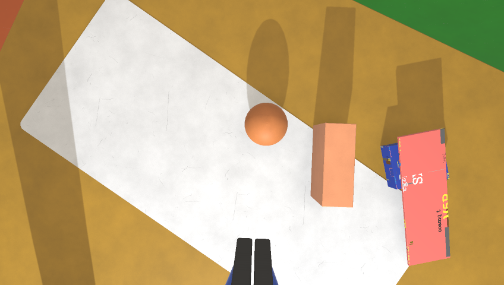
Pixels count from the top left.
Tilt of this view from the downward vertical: 1 deg
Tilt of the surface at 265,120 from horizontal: 8 deg
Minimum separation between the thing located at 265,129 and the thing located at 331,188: 47 mm
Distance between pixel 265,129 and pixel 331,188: 125 mm
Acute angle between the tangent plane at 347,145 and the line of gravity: 90 deg
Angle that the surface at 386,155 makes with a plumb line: 0 deg
